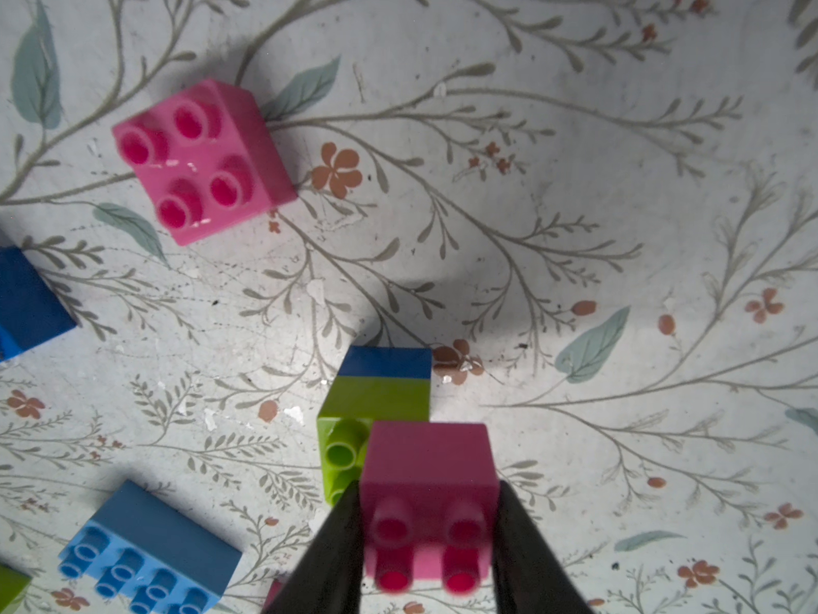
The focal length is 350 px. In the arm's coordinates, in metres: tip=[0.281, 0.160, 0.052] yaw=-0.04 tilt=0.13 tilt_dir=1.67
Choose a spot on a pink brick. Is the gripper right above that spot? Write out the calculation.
Pink brick: pixel (428, 459)
Spot straight below the gripper: (434, 499)
Offset right in the image ≈ -0.002 m
Offset up in the image ≈ 0.017 m
Image right, in the arm's axes = (cos(yaw), sin(yaw)) = (cos(-0.04), sin(-0.04)) = (0.999, -0.040)
Image up, in the arm's axes = (-sin(yaw), cos(yaw)) = (0.040, 0.999)
Move = offset right × image right + offset up × image up = -0.002 × (0.999, -0.040) + 0.017 × (0.040, 0.999) = (-0.001, 0.017) m
Goal = tip + move = (0.281, 0.160) + (-0.001, 0.017) = (0.280, 0.177) m
Distance to move = √((-0.001)² + 0.017²) = 0.017 m
Lined up (within 0.02 m)? 0.017 < 0.02, so yes
